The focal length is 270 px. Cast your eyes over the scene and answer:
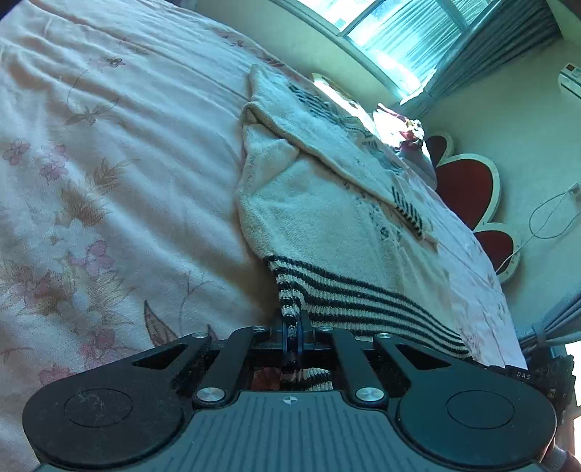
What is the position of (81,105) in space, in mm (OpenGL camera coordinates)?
(-159, 111, -137)

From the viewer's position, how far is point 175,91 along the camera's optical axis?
8.52 inches

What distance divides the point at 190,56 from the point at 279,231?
28.8 cm

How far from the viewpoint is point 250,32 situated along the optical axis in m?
1.41

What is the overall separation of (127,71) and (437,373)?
316 mm

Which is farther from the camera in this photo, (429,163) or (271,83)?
(429,163)

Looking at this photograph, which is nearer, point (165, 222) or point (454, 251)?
point (165, 222)

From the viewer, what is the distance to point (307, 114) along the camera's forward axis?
368mm

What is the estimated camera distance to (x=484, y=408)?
0.151ft

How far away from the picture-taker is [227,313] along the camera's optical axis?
0.482 ft

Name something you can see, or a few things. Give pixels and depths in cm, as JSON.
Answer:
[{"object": "smooth printed cotton-like bedsheet", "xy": [109, 182], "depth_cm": 13.2}]

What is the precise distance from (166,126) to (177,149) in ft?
0.09

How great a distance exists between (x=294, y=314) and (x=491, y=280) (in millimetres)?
1024

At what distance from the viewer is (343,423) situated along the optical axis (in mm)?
51

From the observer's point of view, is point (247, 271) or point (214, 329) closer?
point (214, 329)

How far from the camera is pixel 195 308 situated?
0.444 feet

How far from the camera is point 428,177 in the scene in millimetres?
1541

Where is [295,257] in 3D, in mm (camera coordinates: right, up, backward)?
(4, -4, -197)
